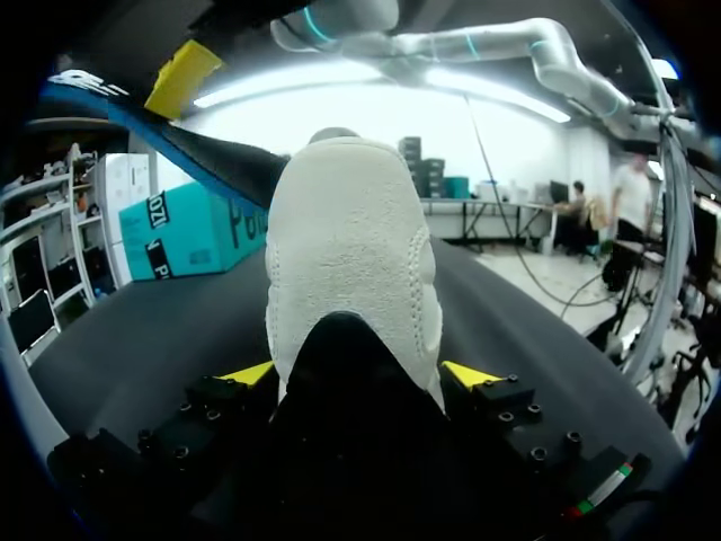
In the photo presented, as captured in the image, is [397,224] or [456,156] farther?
[456,156]

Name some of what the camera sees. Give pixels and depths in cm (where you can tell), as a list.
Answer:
- teal box [186, 231]: 31.5 cm
- table [148, 339]

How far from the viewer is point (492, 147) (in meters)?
2.702

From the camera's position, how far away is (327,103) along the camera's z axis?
2.524 meters

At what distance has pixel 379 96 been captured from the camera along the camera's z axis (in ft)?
8.191

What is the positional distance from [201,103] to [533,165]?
16.557 ft

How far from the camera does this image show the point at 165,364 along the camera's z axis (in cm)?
13.5

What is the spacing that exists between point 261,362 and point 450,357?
0.131 m

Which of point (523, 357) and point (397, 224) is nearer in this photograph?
point (397, 224)

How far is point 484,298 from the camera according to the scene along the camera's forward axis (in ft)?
0.725

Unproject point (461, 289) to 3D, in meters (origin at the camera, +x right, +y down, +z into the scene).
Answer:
(0.109, 0.014, 0.245)

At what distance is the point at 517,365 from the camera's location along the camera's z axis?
12.6 cm

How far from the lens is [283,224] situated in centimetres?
8.4

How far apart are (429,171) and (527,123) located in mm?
2270

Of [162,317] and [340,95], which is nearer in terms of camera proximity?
[162,317]

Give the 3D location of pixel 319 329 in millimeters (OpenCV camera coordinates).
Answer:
(-13, 17, 74)

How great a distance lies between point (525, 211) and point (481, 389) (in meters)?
4.063

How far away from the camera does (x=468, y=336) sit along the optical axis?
165 mm
